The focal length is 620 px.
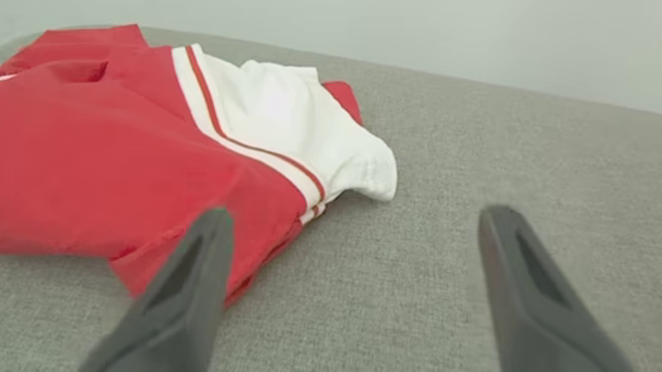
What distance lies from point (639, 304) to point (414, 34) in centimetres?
41.5

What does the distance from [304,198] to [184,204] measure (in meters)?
0.05

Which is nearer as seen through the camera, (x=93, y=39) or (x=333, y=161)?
(x=333, y=161)

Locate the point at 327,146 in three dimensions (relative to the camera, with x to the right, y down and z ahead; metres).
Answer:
(-0.001, -0.019, 0.286)

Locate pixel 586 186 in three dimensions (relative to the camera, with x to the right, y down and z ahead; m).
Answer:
(0.140, 0.000, 0.327)

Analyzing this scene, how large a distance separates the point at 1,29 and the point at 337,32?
362mm

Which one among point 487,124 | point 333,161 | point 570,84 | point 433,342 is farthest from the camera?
point 570,84

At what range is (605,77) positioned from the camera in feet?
2.01

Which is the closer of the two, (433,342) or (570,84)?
(433,342)

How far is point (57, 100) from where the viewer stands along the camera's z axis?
252mm

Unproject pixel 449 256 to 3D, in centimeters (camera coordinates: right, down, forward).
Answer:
(5.3, 3.1, 26.6)

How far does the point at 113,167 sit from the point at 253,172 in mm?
52

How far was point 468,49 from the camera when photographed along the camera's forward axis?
24.16 inches

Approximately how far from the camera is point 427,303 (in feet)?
0.80

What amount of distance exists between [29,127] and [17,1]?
484 mm

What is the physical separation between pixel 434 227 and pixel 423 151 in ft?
0.24

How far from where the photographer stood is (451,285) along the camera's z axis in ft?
0.82

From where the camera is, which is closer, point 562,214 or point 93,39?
point 562,214

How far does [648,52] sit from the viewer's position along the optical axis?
1.948ft

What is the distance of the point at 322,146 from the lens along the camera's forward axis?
285mm

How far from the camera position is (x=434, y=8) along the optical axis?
1.963ft

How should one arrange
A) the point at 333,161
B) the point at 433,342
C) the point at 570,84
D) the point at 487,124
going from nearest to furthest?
the point at 433,342 < the point at 333,161 < the point at 487,124 < the point at 570,84

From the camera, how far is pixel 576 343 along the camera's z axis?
0.241 ft
